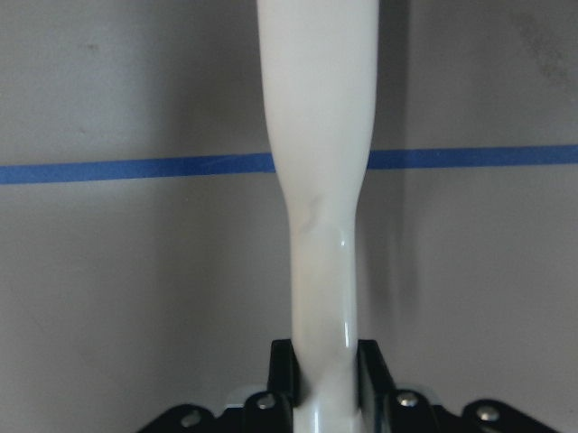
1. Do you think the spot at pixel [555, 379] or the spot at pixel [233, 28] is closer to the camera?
The spot at pixel [233, 28] is nearer.
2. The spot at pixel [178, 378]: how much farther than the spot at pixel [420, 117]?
Something like 5.9 cm.
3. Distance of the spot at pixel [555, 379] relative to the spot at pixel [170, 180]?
Close to 26.3 cm.
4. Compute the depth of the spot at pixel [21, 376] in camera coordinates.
26.7 cm or so.
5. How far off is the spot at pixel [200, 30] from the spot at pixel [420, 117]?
They're about 11.3 cm apart.
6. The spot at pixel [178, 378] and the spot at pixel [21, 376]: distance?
The distance is about 10.1 cm.
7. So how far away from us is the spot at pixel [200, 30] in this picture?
About 19.3 cm from the camera.
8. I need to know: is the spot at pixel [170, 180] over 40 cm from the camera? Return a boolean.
false
